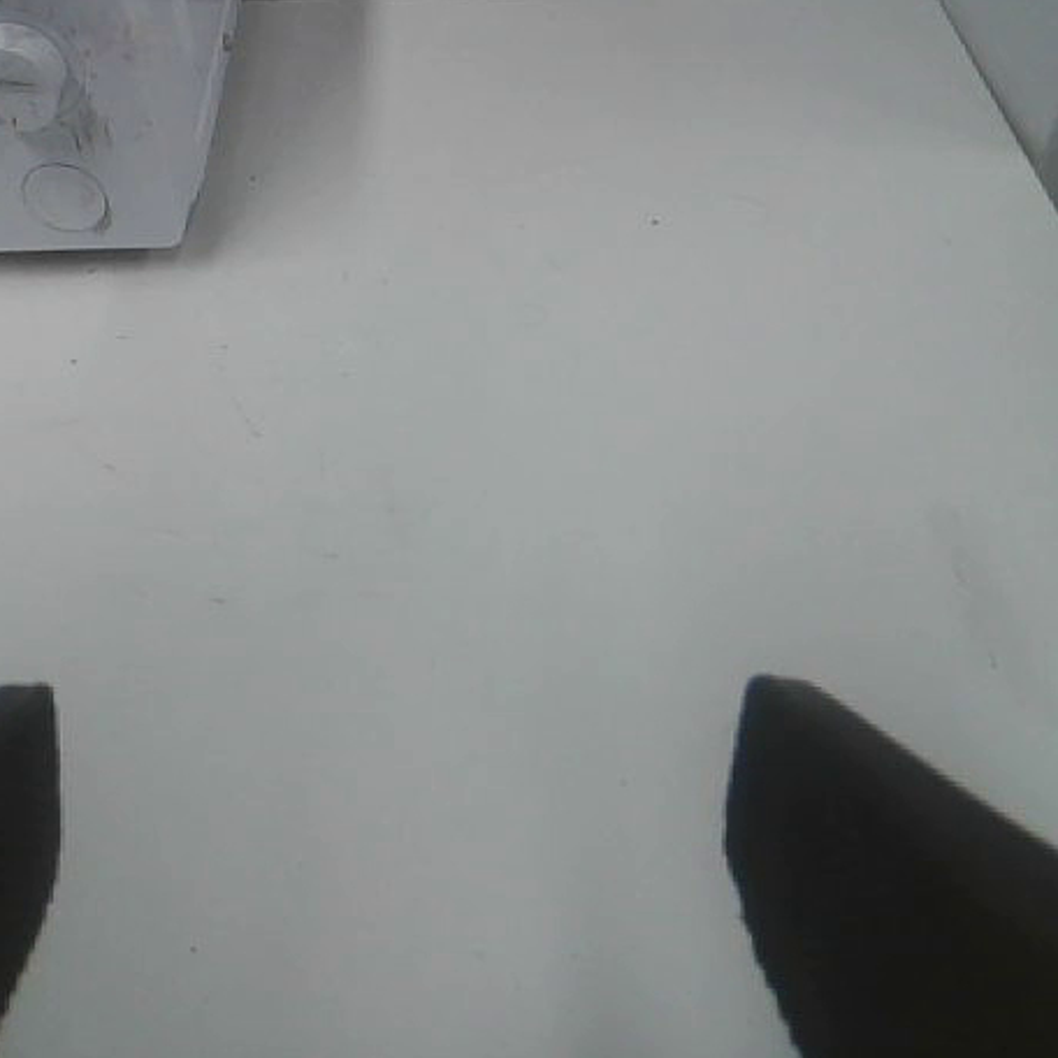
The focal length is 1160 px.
Q1. Find the distance between the round button @ (61, 193) and the camera. A rough figure will do. Use a full sentence.
A1. In camera coordinates, the round button @ (61, 193) has a depth of 20 inches.

Q2. 0.7 inches: is the round button @ (61, 193) wider than that?
A2. Yes

